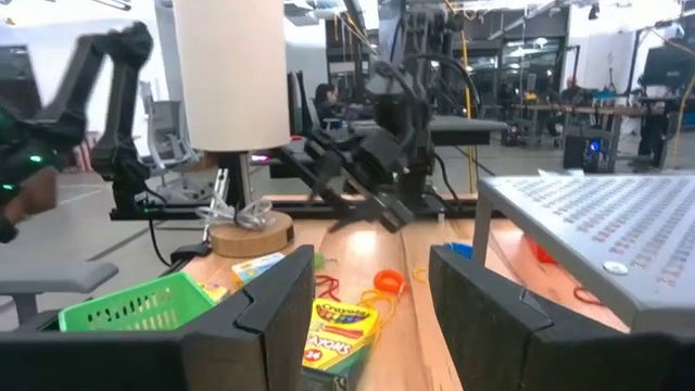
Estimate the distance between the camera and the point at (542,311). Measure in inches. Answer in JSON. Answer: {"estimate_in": 2.6}
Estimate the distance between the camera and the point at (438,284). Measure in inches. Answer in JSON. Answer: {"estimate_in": 4.0}
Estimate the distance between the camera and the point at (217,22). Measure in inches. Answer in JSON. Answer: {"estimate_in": 18.2}
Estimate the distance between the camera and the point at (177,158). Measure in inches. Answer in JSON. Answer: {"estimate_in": 146.3}
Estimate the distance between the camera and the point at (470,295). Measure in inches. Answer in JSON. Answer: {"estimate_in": 3.2}
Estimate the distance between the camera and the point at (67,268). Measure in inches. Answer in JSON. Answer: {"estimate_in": 26.7}
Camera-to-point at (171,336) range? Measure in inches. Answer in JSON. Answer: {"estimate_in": 1.4}
